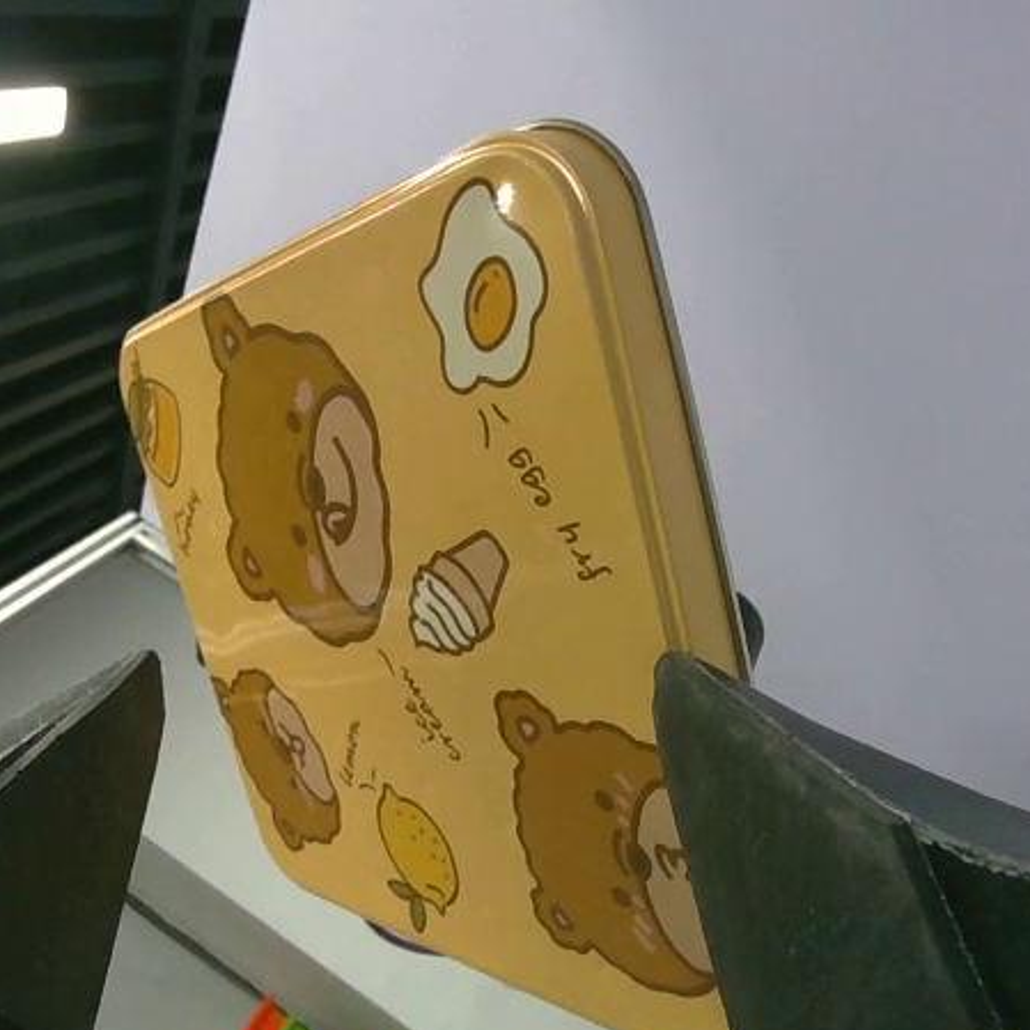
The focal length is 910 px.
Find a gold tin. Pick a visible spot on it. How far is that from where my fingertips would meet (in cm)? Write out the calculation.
Where the fingertips would meet: at (406, 673), depth ≈ 14.9 cm
Gold tin: at (420, 434), depth ≈ 18.3 cm
Ahead = object depth − fingertip depth = 18.3 − 14.9 = 3.4 cm
Right of the fingertips ≈ 0.3 cm
Down from the fingertips ≈ -4.4 cm
Distance = √(ahead² + right² + down²) = √(3.4² + 0.3² + (-4.4)²) = 5.6 cm
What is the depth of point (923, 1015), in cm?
7.1
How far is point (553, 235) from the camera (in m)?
0.145
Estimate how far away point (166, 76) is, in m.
2.276
